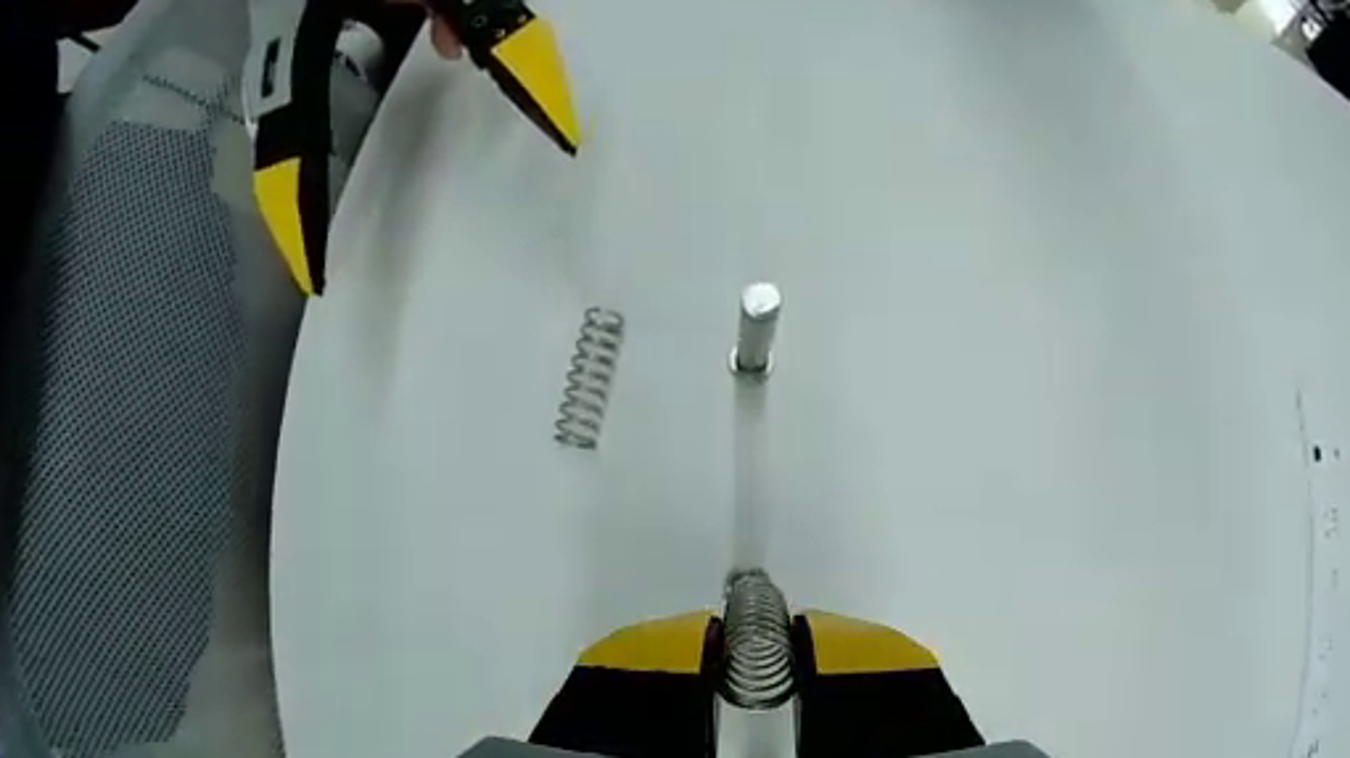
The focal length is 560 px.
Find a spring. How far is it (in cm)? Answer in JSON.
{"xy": [590, 376], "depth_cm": 21.0}
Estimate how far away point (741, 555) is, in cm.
19.2
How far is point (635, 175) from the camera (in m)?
0.238
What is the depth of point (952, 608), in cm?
18.7
